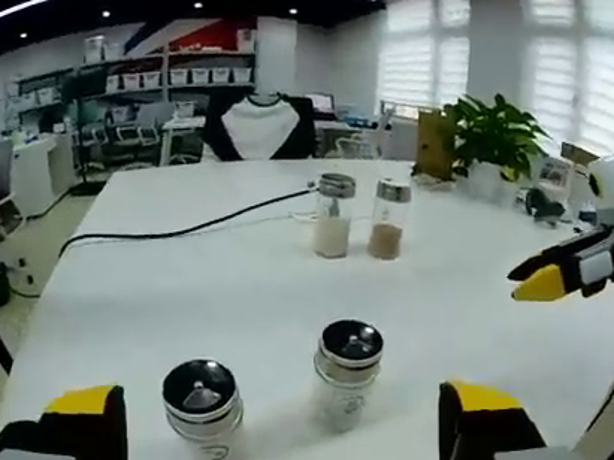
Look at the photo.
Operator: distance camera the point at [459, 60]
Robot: about 2660 millimetres
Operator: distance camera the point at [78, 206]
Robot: about 2679 millimetres
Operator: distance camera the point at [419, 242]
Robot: about 581 millimetres
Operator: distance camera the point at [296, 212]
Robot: about 668 millimetres
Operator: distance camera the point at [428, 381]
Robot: about 271 millimetres
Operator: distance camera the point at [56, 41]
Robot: about 3084 millimetres
